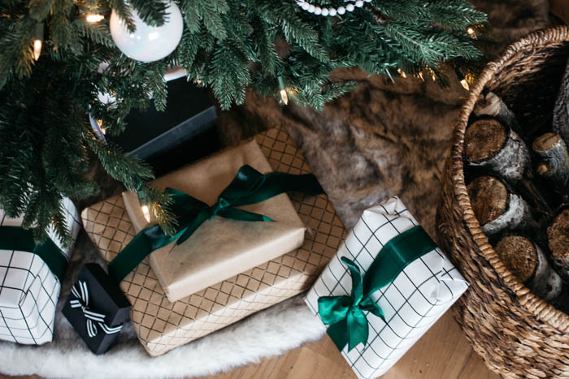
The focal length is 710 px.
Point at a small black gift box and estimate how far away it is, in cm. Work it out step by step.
Position in the image: (96, 308)
Opposite edges: (89, 263), (102, 353)
Span in the image = √((102 − 89)² + (353 − 263)²) = 91 px
Actual span ≈ 13.7 cm
Distance from the camera = focal length × actual span ÷ span in the image = 710 × 13.7 ÷ 91 = 106.9 cm
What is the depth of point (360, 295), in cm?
97.6
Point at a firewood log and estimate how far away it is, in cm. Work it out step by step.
Position in the image: (529, 265)
Opposite edges: (502, 237), (558, 295)
Span in the image = √((558 − 502)² + (295 − 237)²) = 81 px
Actual span ≈ 10.6 cm
Distance from the camera = focal length × actual span ÷ span in the image = 710 × 10.6 ÷ 81 = 92.9 cm
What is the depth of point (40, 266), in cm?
107.8
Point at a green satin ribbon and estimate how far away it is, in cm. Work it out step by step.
Position in the image: (203, 212)
Opposite edges: (109, 264), (312, 174)
Span in the image = √((312 − 109)² + (264 − 174)²) = 222 px
Actual span ≈ 32.7 cm
Distance from the camera = focal length × actual span ÷ span in the image = 710 × 32.7 ÷ 222 = 104.6 cm
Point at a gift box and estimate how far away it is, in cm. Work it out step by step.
Position in the image: (232, 290)
Opposite edges: (128, 298), (337, 217)
Span in the image = √((337 − 128)² + (298 − 217)²) = 224 px
Actual span ≈ 34.2 cm
Distance from the camera = focal length × actual span ÷ span in the image = 710 × 34.2 ÷ 224 = 108.4 cm
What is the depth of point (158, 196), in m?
0.981
